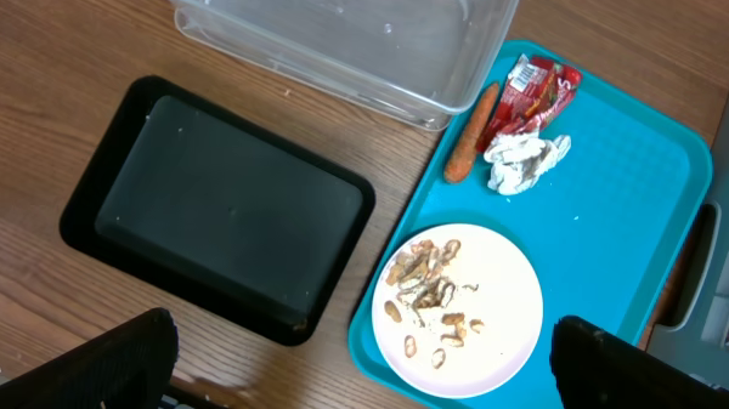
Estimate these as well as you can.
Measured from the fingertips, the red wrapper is 419 mm away.
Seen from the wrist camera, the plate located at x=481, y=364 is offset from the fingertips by 129 mm to the right.
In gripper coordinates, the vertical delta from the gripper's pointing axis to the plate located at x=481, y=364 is 291 mm down.
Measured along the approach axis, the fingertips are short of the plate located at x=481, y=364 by 235 mm.
